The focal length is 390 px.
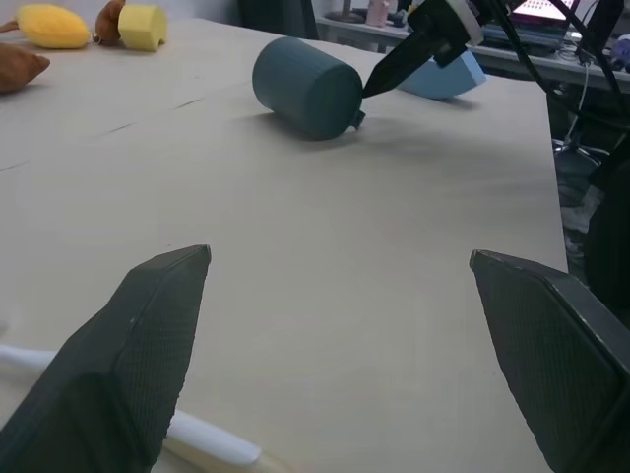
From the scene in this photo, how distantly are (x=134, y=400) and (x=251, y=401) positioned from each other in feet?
0.295

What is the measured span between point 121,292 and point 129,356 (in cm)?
1.5

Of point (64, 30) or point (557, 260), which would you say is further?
point (64, 30)

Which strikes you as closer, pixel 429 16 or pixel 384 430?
pixel 384 430

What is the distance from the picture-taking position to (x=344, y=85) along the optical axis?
335 millimetres

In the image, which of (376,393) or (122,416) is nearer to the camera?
(122,416)

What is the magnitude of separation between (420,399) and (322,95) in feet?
0.850

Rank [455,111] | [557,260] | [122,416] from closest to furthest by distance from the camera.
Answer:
[122,416] → [557,260] → [455,111]

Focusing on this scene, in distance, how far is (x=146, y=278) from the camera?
72mm

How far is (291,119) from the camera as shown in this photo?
352mm

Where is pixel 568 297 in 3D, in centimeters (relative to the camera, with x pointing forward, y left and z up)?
(6.8, -4.5, -1.0)

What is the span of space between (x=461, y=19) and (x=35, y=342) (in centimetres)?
35.3

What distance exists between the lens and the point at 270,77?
0.346m

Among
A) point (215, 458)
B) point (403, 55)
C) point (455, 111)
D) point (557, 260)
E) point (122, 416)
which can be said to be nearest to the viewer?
point (122, 416)

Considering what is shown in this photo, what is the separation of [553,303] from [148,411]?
0.242ft

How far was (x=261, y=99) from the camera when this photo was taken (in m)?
0.368

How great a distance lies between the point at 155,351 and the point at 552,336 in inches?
2.78

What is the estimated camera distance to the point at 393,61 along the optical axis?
13.28 inches

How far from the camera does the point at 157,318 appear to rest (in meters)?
0.069

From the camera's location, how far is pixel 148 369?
6.6 centimetres

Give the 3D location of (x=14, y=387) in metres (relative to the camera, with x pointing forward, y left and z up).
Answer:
(0.138, 0.108, -0.054)

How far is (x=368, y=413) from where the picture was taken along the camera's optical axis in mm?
146

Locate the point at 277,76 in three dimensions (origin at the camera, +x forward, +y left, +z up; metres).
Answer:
(0.341, 0.034, 0.143)
